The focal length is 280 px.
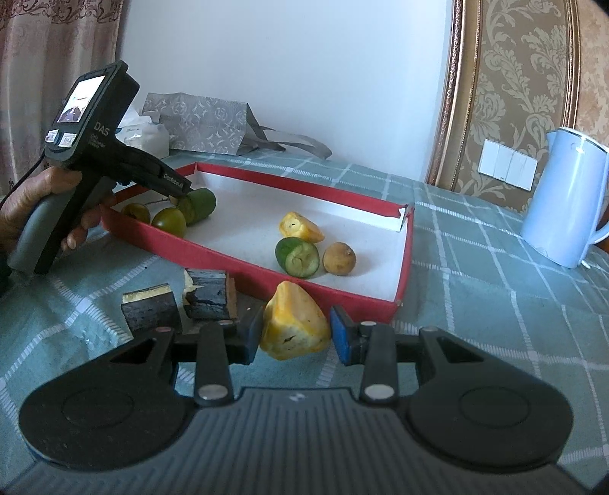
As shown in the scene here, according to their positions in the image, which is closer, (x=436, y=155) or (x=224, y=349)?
(x=224, y=349)

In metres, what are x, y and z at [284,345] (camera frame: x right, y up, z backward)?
(-0.005, -0.047, -0.122)

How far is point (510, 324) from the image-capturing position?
0.675 ft

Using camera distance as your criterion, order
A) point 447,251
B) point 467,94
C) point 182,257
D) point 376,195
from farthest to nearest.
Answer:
point 467,94, point 376,195, point 447,251, point 182,257

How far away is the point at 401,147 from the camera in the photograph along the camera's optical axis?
2.416 feet

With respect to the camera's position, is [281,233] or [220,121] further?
[220,121]

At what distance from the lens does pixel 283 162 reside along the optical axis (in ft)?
1.904

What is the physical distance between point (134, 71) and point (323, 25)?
79.7cm

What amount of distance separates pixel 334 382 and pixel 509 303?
0.722 ft

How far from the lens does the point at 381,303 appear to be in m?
0.175

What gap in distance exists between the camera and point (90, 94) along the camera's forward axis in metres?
0.160

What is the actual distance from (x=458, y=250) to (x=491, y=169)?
43.5cm

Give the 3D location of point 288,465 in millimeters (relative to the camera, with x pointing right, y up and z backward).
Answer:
(-1, -37, -36)

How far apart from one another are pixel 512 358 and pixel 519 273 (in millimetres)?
175

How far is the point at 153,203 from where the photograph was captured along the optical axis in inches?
13.02

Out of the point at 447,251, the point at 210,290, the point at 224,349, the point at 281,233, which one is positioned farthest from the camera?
the point at 447,251

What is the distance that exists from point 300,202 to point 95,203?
0.808ft

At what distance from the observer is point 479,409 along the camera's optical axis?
0.142ft

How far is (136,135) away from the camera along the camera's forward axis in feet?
1.511

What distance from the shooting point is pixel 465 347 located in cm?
7.0

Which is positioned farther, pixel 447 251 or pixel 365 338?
pixel 447 251

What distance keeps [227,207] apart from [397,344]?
29.9cm

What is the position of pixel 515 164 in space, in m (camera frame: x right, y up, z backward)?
(0.566, 0.199, -0.552)
